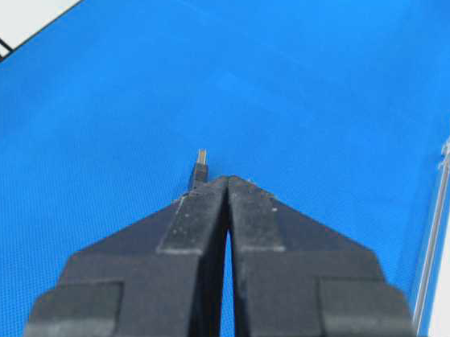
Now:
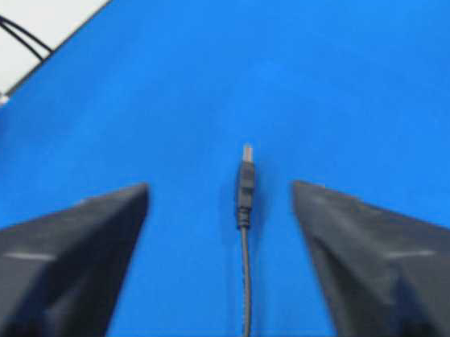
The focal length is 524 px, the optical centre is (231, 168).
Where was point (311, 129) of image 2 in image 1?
[264, 137]
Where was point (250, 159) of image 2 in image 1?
[204, 162]
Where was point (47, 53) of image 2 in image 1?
[7, 52]
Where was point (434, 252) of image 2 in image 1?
on the gripper
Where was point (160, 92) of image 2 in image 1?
[119, 95]
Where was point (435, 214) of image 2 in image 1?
[380, 221]
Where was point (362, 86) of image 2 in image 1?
[315, 100]
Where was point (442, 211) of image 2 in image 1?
[386, 219]
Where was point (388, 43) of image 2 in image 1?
[341, 63]
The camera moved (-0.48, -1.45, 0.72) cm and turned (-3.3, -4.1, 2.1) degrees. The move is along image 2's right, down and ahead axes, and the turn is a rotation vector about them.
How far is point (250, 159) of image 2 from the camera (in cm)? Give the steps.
Match in image 1: (204, 162)
Lens distortion: small
Without the rotation = (204, 162) rotated by (3.3, 4.1, -2.1) degrees = (241, 132)
Shift in y = 132 - 159 = -27 px
Pixels from centre = 132 - 168 = -36 px
Depth = (focal length * move down - pixels from centre * move ahead) / shift = (524 * (-1.45) - (-36) * 0.72) / (-27) = (-759.8 - (-25.92)) / (-27) = -733.88 / (-27) = 27.2 cm
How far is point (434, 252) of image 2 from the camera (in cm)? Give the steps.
Match in image 1: it moves with the camera, so can't triangulate
Depth ≈ 9.4 cm
